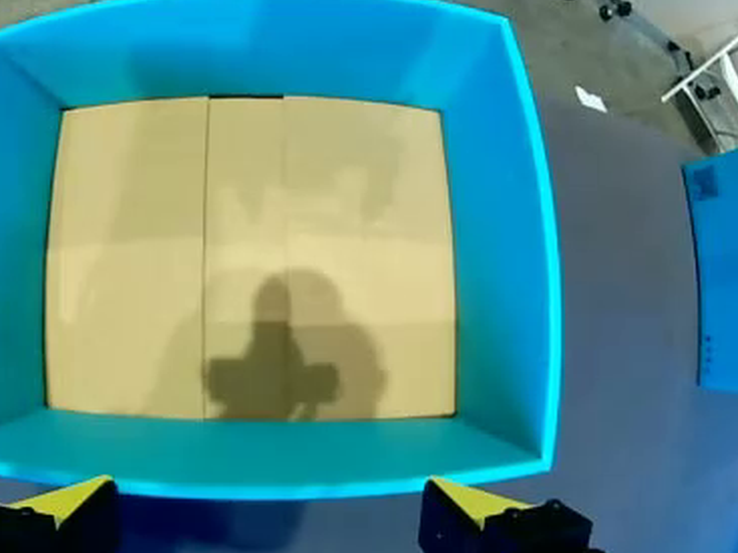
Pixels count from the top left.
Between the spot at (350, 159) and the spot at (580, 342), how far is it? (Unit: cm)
28.8cm
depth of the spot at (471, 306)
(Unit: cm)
34.1cm
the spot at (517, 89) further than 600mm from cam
no
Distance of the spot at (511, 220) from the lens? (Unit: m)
0.278m
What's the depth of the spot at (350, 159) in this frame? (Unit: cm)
35.8cm
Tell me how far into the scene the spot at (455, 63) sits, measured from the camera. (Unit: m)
0.305m
